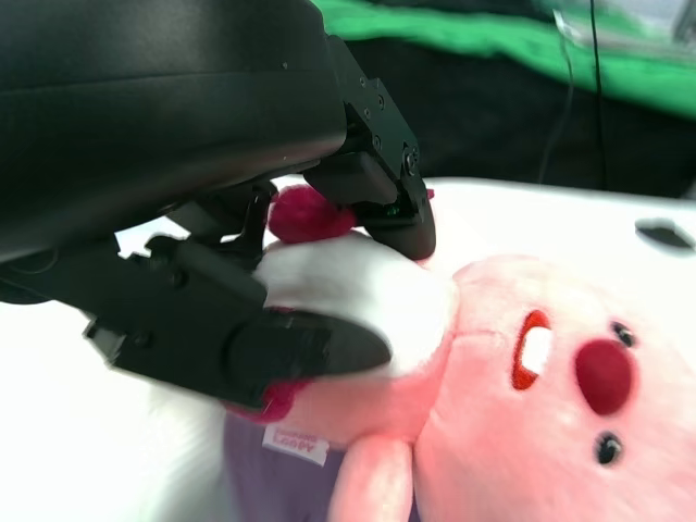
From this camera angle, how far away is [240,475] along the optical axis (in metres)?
0.208

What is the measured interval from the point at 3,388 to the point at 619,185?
89.3 centimetres

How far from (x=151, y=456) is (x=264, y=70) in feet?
0.683

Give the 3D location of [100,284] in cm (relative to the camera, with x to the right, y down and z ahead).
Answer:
(-4.5, 0.4, 7.6)

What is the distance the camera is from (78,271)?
7.3cm

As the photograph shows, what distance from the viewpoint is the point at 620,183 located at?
0.777 meters

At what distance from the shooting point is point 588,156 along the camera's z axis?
75.5cm

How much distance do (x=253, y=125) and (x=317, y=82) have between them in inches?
0.74

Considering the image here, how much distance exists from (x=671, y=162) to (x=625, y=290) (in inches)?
20.78

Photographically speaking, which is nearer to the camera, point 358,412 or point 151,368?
point 151,368

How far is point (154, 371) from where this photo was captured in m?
0.081

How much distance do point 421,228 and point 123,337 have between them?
101mm

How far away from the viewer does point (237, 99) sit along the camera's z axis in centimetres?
6.6

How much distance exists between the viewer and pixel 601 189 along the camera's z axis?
31.07 inches

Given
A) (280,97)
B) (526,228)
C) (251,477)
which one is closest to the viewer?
(280,97)

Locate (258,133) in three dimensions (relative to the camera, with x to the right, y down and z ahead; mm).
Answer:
(-15, -21, 69)

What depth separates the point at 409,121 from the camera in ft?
2.647

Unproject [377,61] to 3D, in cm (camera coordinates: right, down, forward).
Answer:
(4.2, -34.9, 75.0)

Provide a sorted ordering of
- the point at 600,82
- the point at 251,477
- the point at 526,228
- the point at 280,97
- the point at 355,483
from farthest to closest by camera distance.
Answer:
the point at 600,82 → the point at 526,228 → the point at 251,477 → the point at 355,483 → the point at 280,97

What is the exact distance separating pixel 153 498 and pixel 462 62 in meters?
0.746

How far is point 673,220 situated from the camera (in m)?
0.490

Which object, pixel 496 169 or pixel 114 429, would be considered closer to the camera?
pixel 114 429
